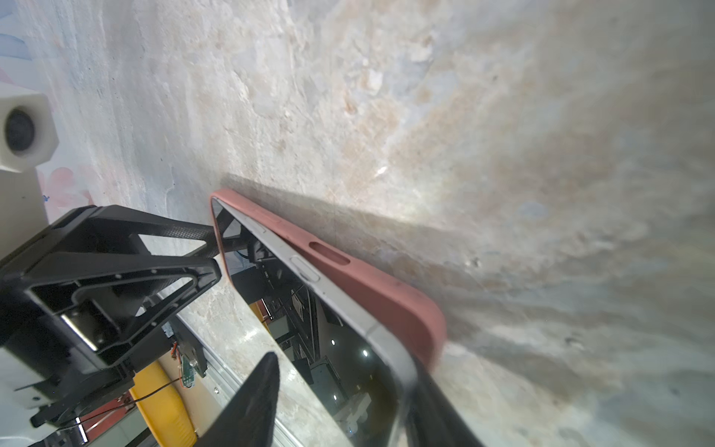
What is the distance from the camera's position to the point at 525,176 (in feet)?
0.22

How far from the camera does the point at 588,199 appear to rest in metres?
0.06

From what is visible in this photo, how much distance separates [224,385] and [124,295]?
0.26 m

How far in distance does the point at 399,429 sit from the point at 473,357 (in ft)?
0.14

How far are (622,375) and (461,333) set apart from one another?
4.2cm

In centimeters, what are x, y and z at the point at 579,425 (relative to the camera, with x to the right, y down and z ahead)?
(7.9, 6.1, 8.2)

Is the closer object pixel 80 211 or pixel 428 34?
pixel 428 34

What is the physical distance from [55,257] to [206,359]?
0.29 meters

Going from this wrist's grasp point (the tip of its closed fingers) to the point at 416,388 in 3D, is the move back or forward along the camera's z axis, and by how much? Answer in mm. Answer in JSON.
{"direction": "back", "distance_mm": 21}

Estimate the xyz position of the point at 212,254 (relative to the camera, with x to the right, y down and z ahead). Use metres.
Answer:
(-0.090, 0.021, 0.180)

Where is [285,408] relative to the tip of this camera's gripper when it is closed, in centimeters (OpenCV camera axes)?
(-4.9, 11.3, 14.3)

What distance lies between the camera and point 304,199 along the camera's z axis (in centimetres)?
12.3

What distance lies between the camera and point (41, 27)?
294mm

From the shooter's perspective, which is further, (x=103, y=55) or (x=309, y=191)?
(x=103, y=55)

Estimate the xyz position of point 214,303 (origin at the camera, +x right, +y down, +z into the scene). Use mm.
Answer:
(-125, 75, 254)

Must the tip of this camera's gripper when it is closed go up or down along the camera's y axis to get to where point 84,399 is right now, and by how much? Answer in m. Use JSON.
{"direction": "down", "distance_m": 0.152}

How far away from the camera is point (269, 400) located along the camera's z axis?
0.08 m

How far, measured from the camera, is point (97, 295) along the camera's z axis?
5.32 inches

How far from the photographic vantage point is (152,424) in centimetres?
58.8

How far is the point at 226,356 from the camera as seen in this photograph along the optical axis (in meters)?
0.29

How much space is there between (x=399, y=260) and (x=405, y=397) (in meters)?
0.04

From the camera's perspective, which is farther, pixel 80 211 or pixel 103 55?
pixel 103 55

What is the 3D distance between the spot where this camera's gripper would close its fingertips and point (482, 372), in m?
0.06

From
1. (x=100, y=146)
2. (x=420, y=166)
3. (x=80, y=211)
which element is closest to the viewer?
(x=420, y=166)

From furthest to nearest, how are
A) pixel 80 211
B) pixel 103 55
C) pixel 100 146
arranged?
pixel 100 146, pixel 103 55, pixel 80 211

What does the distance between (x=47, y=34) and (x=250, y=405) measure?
46.3 cm

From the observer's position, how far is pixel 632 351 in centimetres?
6.7
